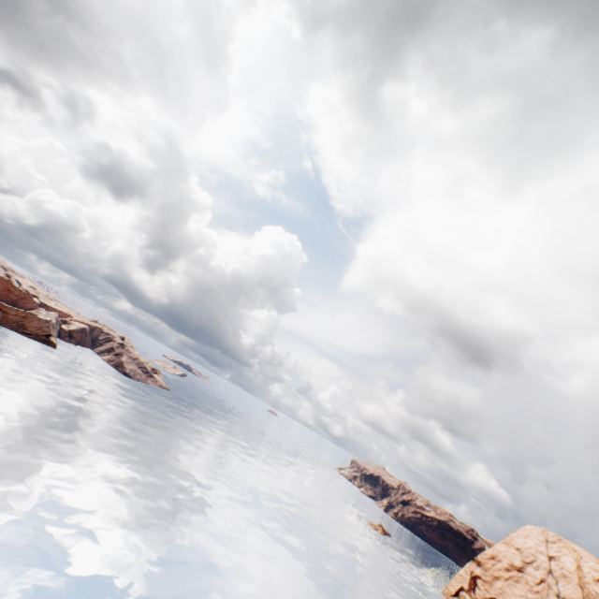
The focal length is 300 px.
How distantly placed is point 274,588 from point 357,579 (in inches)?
1074

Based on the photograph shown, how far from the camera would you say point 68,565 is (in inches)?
1141

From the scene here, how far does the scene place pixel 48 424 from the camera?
52000 mm

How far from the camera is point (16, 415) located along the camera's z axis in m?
49.3

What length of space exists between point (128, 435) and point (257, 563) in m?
38.5

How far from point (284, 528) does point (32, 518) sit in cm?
4832

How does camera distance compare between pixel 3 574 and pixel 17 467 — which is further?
pixel 17 467

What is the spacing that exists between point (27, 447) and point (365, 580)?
6653 centimetres

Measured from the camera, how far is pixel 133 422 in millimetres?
75375

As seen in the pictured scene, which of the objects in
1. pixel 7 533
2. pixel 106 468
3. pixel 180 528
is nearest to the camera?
pixel 7 533

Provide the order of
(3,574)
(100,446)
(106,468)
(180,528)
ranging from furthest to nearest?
(100,446) → (106,468) → (180,528) → (3,574)

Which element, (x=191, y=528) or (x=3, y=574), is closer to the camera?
(x=3, y=574)

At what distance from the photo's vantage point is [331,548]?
67562 millimetres

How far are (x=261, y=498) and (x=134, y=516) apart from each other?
4013 centimetres

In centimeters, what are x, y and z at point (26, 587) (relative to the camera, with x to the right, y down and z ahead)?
(-2286, 2411, 2509)

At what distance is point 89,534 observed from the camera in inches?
1336

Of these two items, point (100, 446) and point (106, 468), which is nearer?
point (106, 468)

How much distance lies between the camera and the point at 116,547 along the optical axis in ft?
112

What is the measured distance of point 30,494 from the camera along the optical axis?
1372 inches

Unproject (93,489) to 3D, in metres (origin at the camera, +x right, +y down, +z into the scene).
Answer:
(-28.92, 26.56, 41.97)

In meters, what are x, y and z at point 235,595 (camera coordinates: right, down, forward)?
(-7.98, 36.87, 37.28)

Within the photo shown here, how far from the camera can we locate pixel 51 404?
2362 inches

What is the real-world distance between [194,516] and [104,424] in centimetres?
3035
